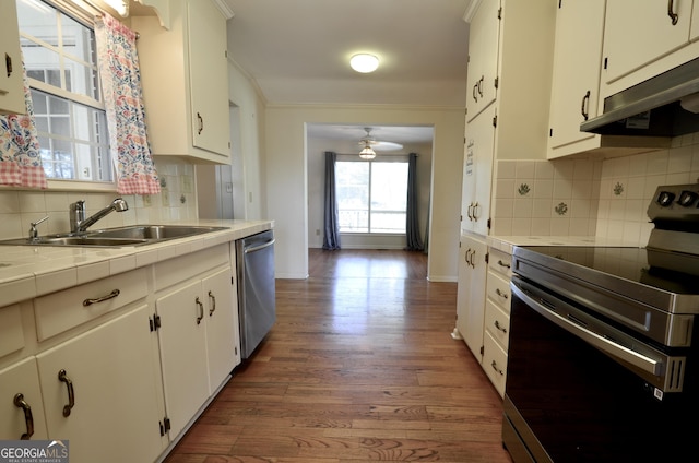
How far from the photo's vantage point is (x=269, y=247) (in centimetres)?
221

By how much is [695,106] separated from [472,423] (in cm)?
157

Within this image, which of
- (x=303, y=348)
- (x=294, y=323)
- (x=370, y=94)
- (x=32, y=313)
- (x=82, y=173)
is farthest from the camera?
(x=370, y=94)

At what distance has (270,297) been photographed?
2.27m

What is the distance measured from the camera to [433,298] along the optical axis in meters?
3.37

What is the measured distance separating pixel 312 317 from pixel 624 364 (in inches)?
93.9

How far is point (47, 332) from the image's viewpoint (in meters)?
0.75

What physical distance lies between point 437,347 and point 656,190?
1.60 m

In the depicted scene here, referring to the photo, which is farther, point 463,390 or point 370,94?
point 370,94

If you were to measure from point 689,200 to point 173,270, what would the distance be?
211 centimetres

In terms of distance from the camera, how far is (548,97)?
168cm

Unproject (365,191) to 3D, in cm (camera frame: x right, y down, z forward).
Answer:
(37, -94, 683)

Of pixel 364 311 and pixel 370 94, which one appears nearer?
pixel 364 311

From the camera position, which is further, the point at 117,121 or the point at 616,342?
the point at 117,121

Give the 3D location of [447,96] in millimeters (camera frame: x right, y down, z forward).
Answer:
(1225, -1691, 3615)

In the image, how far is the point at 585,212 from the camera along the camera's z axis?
1.76 m

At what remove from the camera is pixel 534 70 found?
1.67m

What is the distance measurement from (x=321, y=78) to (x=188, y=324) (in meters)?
3.05

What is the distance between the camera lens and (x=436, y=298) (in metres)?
3.37

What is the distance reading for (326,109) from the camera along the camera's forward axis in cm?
387

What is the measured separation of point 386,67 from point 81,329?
3210mm

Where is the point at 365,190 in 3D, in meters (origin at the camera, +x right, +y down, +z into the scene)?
(0.37, -0.97, 6.83)

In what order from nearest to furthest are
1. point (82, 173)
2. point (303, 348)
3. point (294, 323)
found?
point (82, 173) → point (303, 348) → point (294, 323)
